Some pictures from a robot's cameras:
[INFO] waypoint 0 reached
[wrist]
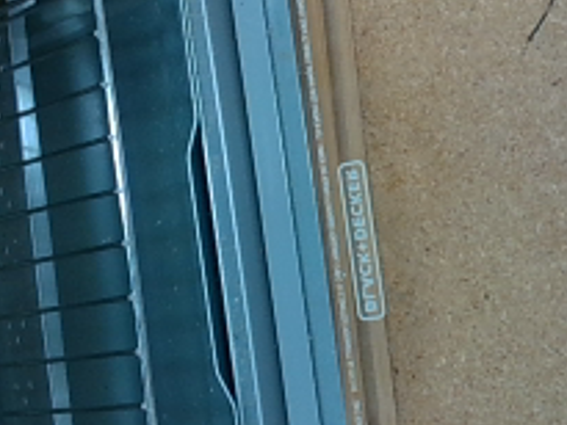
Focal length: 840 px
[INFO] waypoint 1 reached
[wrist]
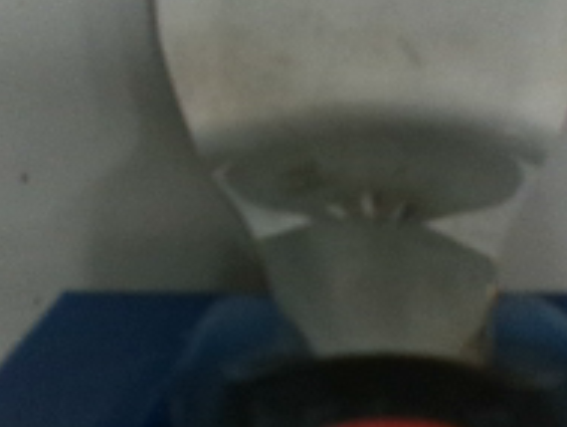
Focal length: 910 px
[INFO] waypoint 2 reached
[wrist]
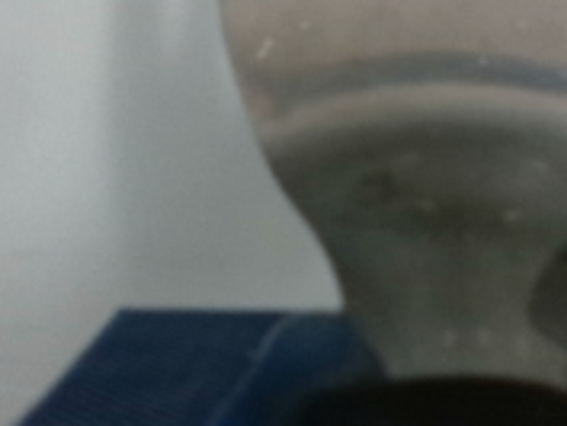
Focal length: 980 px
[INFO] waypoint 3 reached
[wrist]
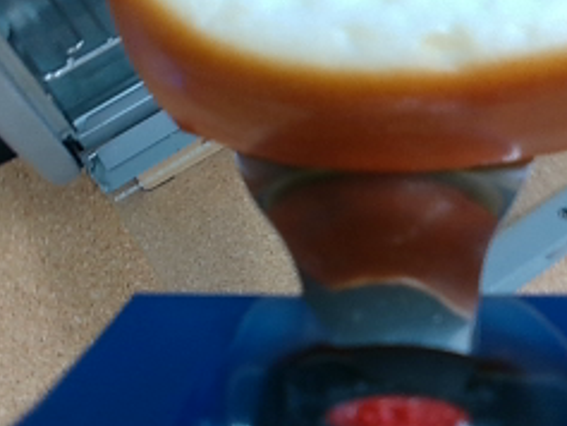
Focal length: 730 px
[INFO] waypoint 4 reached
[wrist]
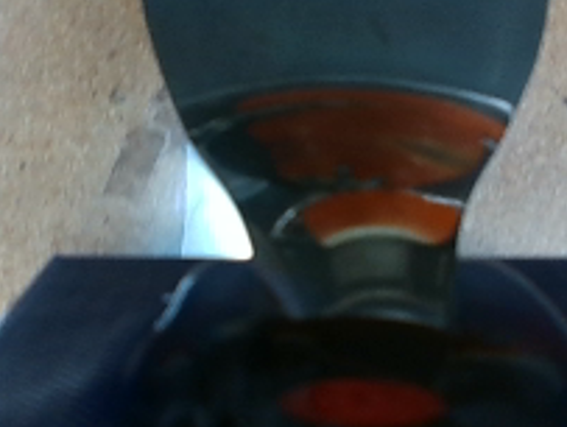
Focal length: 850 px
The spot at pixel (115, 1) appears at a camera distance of 24 centimeters.
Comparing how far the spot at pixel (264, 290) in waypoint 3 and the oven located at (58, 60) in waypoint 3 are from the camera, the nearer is the oven located at (58, 60) in waypoint 3.
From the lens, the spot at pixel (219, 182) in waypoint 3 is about 45 centimeters away.
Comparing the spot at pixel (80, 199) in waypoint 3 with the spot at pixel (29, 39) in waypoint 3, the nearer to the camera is the spot at pixel (29, 39) in waypoint 3.
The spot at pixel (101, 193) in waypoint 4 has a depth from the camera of 25 centimeters.
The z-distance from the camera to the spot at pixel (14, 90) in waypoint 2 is 17 centimeters.
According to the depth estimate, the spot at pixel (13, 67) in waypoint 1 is 9 centimeters from the camera.
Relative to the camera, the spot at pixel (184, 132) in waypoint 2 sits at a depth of 16 centimeters.
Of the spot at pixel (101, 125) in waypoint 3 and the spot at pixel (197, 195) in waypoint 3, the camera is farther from the spot at pixel (197, 195) in waypoint 3.
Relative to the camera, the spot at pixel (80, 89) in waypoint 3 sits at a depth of 39 centimeters.
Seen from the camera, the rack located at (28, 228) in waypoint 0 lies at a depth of 41 centimeters.
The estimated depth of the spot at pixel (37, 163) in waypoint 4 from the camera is 25 centimeters.
